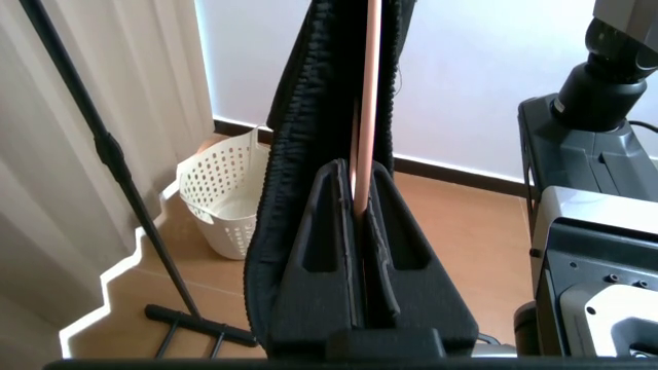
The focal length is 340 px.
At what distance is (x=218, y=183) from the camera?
1402 millimetres

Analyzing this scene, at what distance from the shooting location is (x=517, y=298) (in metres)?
1.254

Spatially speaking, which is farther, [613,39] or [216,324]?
[216,324]

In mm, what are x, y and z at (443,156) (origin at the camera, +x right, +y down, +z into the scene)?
(586, -141, 1625)

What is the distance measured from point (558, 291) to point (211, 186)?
4.134 feet

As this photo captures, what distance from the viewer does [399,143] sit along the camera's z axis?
64.29 inches

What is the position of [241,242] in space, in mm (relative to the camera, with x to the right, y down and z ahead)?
(-298, 203, 1188)

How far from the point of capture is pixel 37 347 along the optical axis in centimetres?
95.4

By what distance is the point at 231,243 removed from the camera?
3.902 feet

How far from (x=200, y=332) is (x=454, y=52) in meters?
1.382

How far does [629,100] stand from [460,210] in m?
1.203

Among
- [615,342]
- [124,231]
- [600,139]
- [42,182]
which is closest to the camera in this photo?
[615,342]

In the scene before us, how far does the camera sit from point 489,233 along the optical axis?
4.834 ft

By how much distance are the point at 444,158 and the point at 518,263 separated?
22.52 inches

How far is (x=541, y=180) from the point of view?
1.396 feet

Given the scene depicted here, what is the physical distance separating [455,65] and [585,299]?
1178 mm

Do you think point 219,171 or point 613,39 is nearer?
point 613,39

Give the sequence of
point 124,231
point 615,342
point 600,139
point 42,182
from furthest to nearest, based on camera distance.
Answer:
point 124,231 > point 42,182 > point 600,139 > point 615,342

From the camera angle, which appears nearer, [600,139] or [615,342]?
[615,342]

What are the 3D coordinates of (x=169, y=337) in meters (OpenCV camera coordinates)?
(-0.510, 0.502, 1.081)

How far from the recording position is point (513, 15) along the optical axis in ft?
3.777

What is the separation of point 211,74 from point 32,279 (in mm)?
1099

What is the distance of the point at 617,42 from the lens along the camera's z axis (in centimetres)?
38.0
